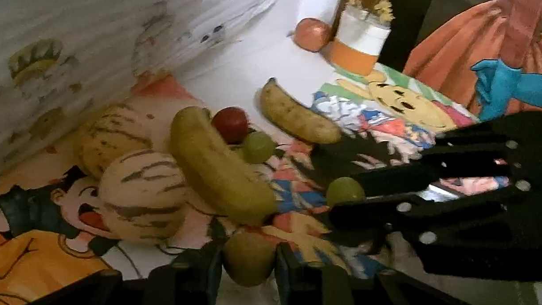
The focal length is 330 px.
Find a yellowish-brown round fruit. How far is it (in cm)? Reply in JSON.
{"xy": [249, 257], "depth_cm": 13.4}
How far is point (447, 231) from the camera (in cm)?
12.0
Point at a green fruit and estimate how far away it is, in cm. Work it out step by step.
Location: (259, 146)
Edges: (245, 137), (268, 159)
Apparent size = √((268 − 245)² + (159 − 137)²) = 32 px
Actual size ≈ 2.6 cm
Distance = focal length × actual size ÷ apparent size = 330 × 2.6 ÷ 32 = 26.8 cm
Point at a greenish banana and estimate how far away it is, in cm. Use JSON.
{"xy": [220, 168], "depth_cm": 20.8}
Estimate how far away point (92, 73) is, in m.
0.192
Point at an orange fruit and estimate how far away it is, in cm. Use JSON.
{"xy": [312, 34], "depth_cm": 52.3}
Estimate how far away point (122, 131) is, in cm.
18.2
